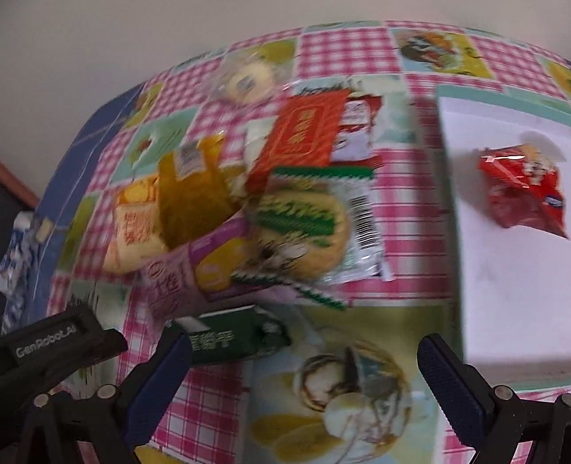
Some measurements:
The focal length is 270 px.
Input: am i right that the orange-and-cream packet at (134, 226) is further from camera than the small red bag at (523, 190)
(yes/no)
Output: Yes.
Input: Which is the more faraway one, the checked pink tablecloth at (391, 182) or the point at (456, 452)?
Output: checked pink tablecloth at (391, 182)
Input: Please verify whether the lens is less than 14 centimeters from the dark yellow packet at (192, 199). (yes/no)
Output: No.
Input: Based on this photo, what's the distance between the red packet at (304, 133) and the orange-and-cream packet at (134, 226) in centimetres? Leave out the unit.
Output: 14.5
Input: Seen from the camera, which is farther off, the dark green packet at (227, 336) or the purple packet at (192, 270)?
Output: purple packet
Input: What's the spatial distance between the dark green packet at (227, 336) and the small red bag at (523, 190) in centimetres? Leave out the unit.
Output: 17.3
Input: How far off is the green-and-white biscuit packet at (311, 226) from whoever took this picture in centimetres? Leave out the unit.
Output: 13.0
